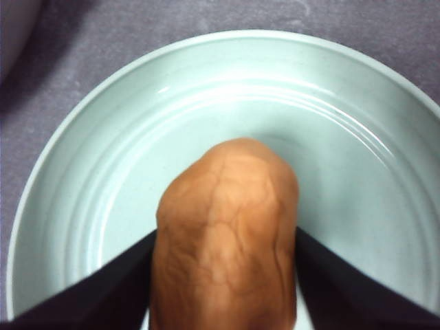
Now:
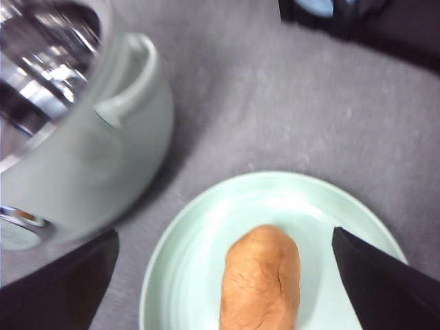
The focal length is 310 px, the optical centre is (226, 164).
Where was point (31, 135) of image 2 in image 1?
out of view
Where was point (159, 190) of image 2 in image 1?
[35, 75]
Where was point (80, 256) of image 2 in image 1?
on the gripper
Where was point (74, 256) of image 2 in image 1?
on the gripper
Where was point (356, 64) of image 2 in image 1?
out of view
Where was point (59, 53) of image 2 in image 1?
out of view
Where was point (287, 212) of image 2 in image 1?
[272, 109]
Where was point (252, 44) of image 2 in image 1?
out of view
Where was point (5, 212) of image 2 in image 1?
out of view
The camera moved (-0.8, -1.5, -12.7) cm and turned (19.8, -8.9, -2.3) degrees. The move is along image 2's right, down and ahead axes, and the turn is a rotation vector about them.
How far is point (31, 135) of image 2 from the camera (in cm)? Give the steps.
Same point in image 1: out of view, so can't triangulate
Depth by eye ~ 36.3 cm
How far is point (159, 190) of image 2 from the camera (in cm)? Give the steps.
Same point in image 1: (35, 75)
Lens distortion: small
Without the rotation = (35, 75) rotated by (-19.8, 8.9, 2.3) degrees = (103, 181)
Disparity in x = 103 - 159 = -56 px
Pixels from centre = 103 - 226 = -123 px
Depth = (focal length * move right - pixels from centre * move ahead) / disparity = (310 * (-0.8) - (-123) * (-12.7)) / (-56) = (-248 - 1562.1) / (-56) = -1810.1 / (-56) = 32.3 cm
